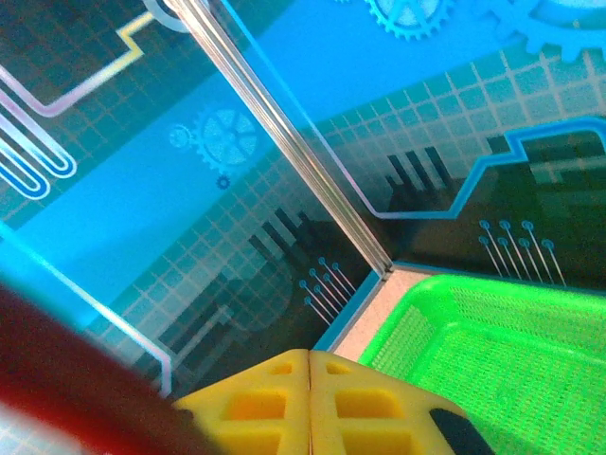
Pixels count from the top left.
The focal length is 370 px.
Along the camera's viewing axis, the spot at <536, 169> is 0.497 m out.
A string stretched from the spot at <347, 262> to the spot at <97, 276> would measure 0.552 m.
From where the picture was taken, the spot at <347, 262> is about 0.934 m away.
The photo places the spot at <490, 235> at a depth of 0.649 m.
